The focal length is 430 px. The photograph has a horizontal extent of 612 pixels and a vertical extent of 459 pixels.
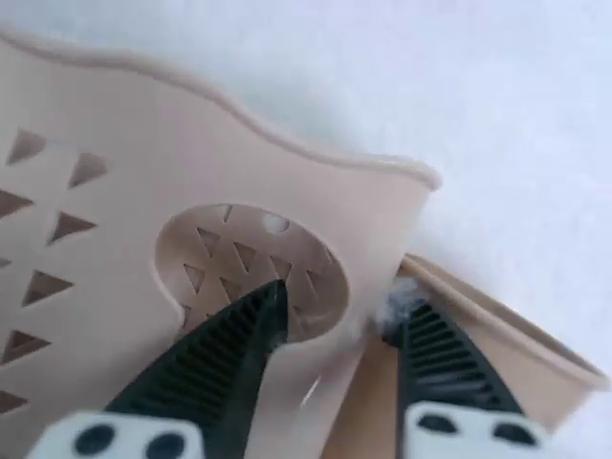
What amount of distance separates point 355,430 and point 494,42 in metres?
0.151

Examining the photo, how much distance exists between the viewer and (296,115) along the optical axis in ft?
0.552

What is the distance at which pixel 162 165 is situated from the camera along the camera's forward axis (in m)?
0.117

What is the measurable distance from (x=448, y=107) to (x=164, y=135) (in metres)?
0.110

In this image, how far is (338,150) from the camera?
16.9 cm

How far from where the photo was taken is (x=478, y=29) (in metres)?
0.169

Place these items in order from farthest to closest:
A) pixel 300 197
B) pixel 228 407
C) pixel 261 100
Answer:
1. pixel 261 100
2. pixel 300 197
3. pixel 228 407

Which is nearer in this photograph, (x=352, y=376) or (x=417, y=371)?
(x=417, y=371)

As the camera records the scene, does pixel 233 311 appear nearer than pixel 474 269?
Yes

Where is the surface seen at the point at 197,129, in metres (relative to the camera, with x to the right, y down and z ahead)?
(-0.031, -0.027, 0.115)

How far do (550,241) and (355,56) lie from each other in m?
0.106

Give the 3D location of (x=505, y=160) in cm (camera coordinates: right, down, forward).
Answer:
(7.5, -2.7, 17.1)

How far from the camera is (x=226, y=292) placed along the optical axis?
14.0cm

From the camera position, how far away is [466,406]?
81 mm

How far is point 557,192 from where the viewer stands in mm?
171

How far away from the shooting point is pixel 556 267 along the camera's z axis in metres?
0.173

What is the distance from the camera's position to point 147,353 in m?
0.129

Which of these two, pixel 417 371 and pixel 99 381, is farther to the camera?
pixel 99 381

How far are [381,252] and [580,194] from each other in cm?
9.9

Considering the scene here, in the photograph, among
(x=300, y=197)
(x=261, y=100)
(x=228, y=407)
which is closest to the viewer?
(x=228, y=407)

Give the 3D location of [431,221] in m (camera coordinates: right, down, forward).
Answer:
(0.046, -0.003, 0.171)

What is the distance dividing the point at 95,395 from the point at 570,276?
0.577ft
